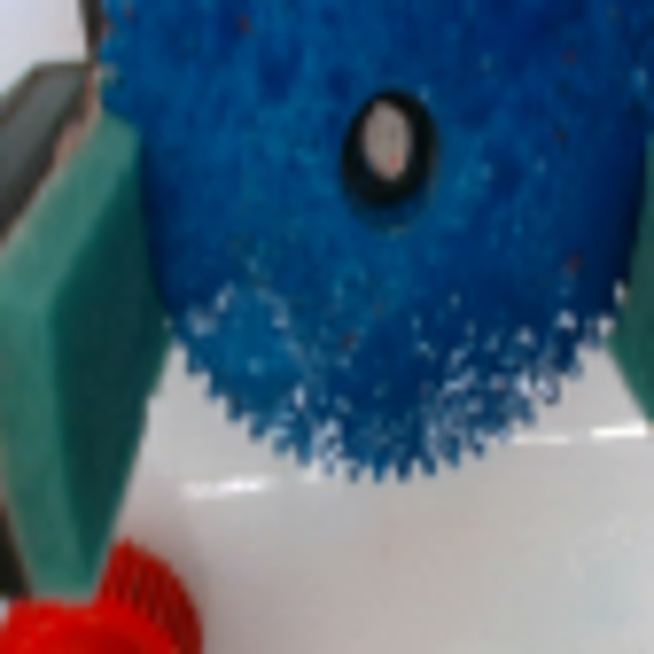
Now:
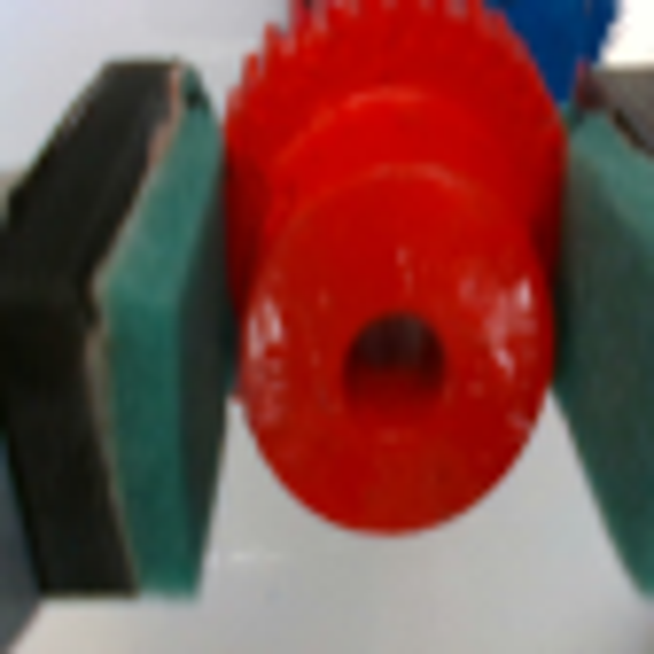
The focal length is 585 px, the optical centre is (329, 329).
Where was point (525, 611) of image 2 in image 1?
[457, 635]
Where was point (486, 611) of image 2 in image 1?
[414, 629]
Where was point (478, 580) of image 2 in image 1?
[403, 594]
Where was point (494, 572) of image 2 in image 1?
[420, 588]
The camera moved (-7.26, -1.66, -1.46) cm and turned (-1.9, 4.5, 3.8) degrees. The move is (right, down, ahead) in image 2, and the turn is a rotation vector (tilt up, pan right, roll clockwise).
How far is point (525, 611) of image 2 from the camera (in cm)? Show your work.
Match in image 1: (457, 635)
Lens distortion: too large to triangulate
Depth by eye ≈ 39.1 cm
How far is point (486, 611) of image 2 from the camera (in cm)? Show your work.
Match in image 1: (414, 629)
Lens distortion: too large to triangulate
Depth by eye ≈ 38.9 cm
